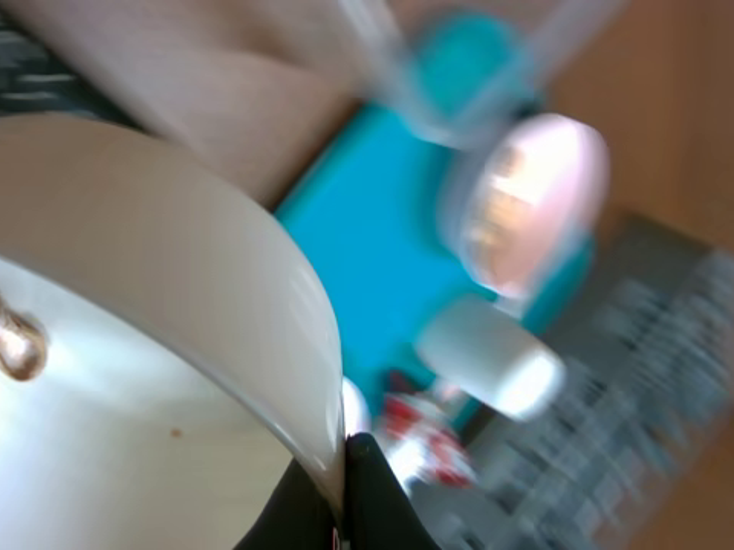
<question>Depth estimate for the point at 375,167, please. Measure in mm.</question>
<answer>291</answer>
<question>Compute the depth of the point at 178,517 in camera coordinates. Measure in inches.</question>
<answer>5.4</answer>
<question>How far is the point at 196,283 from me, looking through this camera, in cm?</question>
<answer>7.6</answer>
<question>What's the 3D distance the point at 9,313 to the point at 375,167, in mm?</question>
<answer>205</answer>
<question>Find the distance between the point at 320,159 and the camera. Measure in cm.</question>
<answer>27.0</answer>
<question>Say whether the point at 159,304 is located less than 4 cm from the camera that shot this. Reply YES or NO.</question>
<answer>NO</answer>
